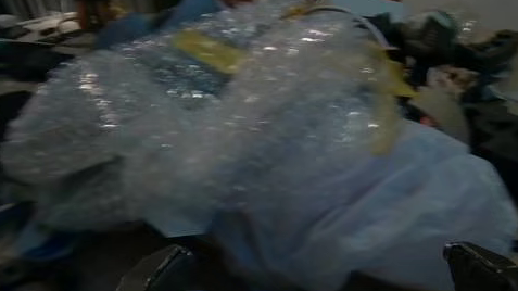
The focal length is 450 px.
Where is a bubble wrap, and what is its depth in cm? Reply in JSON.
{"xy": [135, 131], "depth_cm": 18.8}
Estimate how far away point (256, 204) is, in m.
0.19
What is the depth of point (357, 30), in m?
0.20
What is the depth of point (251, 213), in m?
0.20
